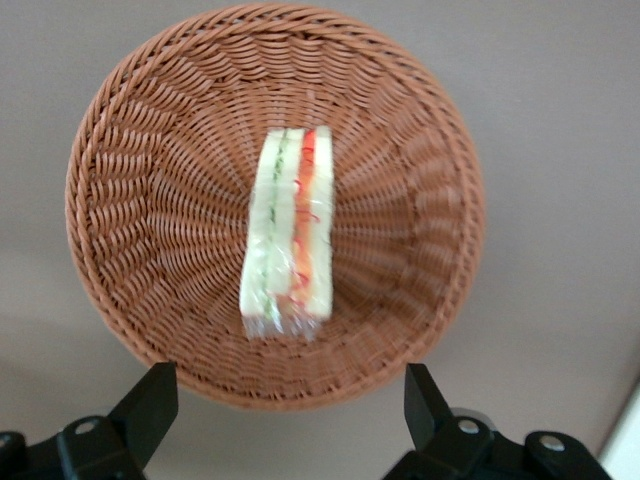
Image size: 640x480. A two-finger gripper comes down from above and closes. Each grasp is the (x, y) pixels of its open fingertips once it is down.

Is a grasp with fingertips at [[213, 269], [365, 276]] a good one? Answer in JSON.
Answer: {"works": true}

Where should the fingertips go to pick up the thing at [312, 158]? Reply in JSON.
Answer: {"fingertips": [[230, 270], [345, 248]]}

